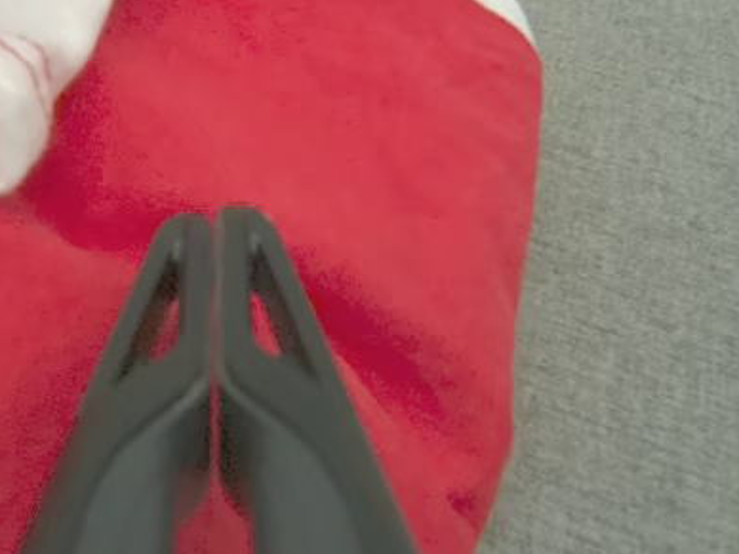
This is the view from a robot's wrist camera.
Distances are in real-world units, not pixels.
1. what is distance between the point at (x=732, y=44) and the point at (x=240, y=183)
0.160 metres
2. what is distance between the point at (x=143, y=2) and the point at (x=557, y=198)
0.091 metres
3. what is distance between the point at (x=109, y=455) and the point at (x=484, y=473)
0.068 metres
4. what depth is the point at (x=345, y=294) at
0.124 metres
